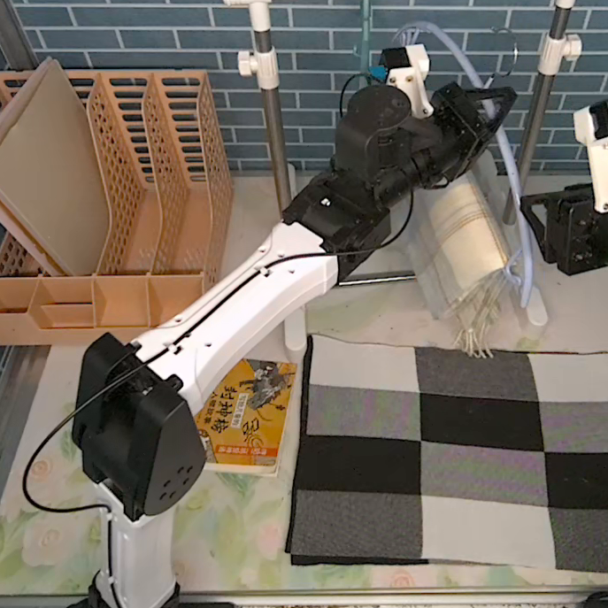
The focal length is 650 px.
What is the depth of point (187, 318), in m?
0.511
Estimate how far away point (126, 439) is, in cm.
50.1
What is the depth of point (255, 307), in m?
0.527
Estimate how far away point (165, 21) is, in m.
1.023
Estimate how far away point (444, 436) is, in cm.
90.0
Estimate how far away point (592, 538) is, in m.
0.821
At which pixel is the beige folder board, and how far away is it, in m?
(39, 157), 0.949 m
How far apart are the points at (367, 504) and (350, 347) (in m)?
0.235
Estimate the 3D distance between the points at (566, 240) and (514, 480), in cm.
45.9
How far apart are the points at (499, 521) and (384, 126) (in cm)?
56.4
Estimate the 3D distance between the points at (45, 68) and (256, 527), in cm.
70.9
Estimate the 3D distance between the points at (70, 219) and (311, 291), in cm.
63.8
